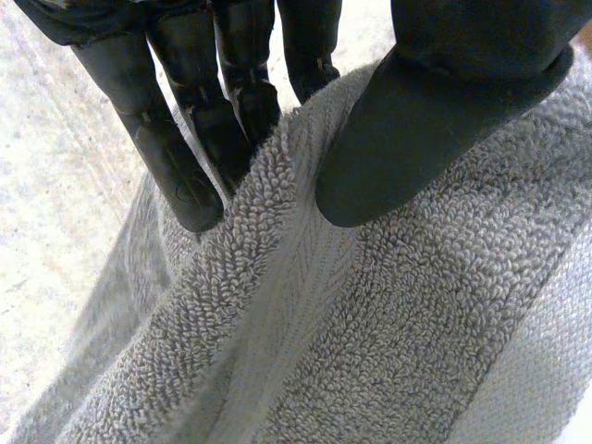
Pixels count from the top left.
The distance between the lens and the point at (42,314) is 0.448 meters.
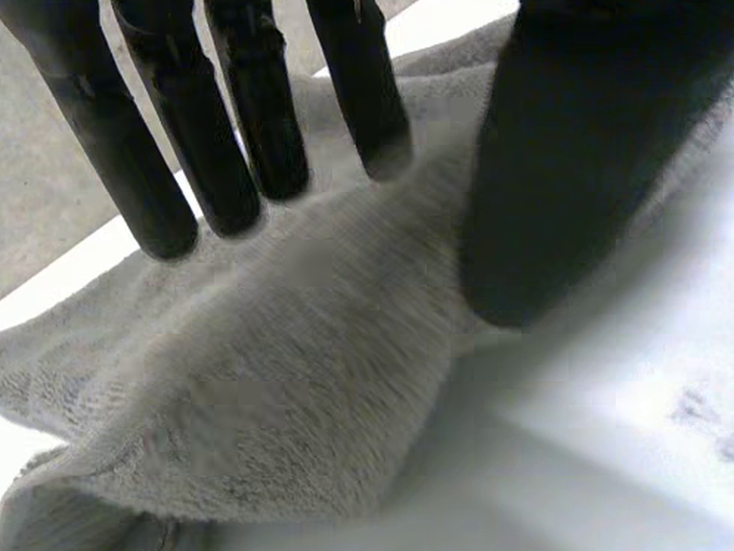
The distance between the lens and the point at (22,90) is 0.604 meters.
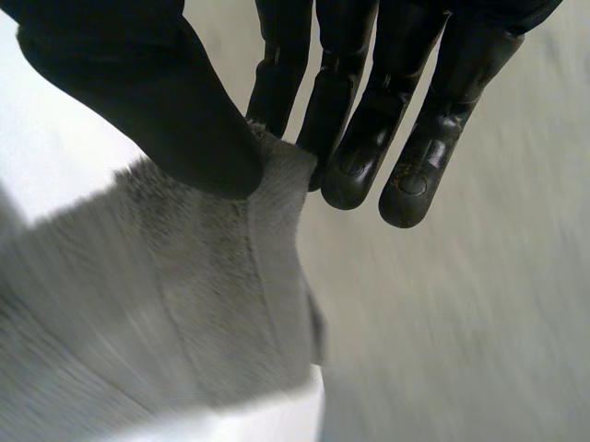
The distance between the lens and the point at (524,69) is 0.530 meters.
